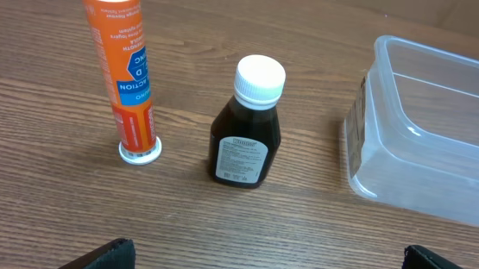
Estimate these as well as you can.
Prompt: On a mirror-reversed display of this view, which side of the orange tube would the white cap seen at <260, 80> show up on, right or left?
Response: Left

Prompt: Suppose the image is mirrored so that its top and bottom trade places. Is the container seen at <444, 121> then on the right or left side?
Response: Right

Prompt: Suppose a bug flipped the camera feed horizontally. Would the orange tube then show up to the left or right of the white cap seen at <260, 80>?
Response: Right

